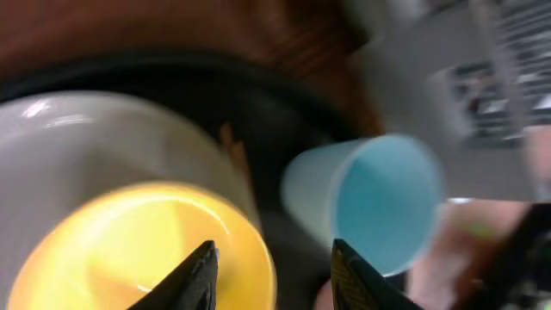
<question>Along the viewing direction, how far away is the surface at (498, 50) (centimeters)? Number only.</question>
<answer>16.1</answer>
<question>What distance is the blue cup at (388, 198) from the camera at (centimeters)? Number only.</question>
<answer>17.7</answer>
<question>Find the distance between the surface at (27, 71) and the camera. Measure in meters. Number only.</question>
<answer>0.157</answer>
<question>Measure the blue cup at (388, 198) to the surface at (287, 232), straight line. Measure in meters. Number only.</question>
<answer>0.083</answer>
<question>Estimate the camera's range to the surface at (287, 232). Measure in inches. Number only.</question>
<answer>8.7</answer>
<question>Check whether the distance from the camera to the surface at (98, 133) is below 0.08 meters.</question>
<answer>no</answer>
